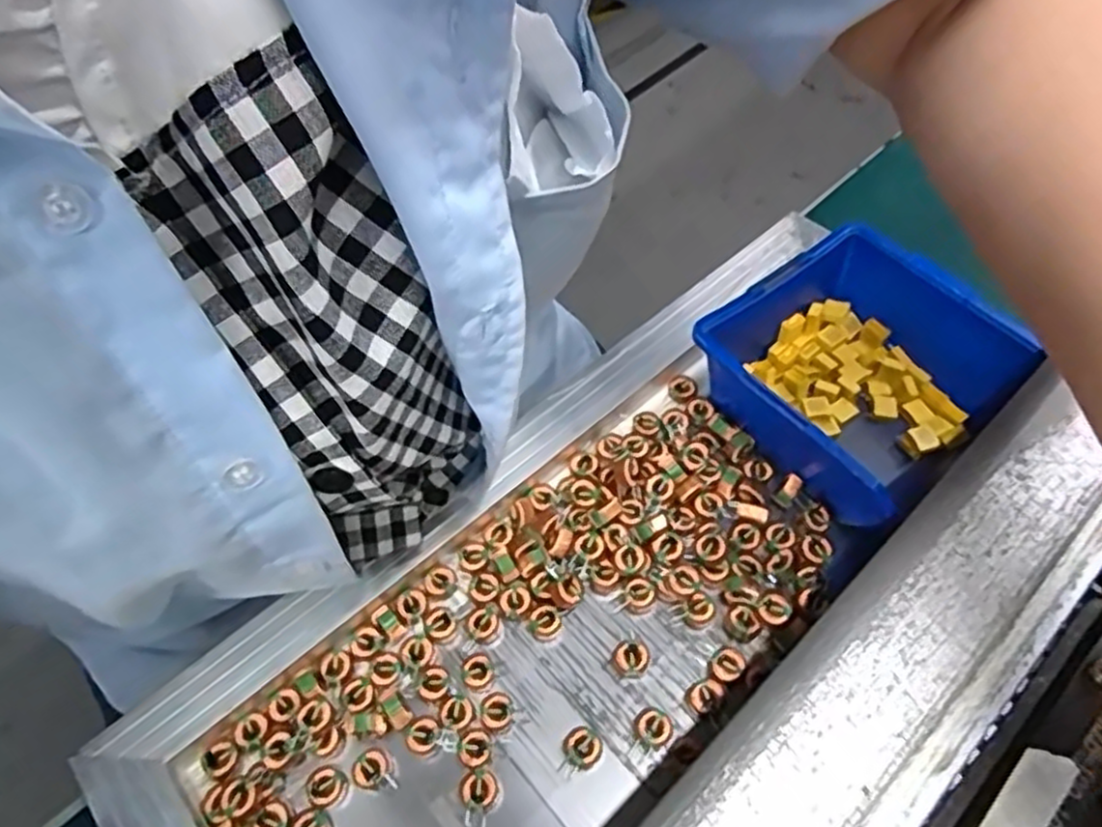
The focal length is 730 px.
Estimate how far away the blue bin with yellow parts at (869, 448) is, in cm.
36.0
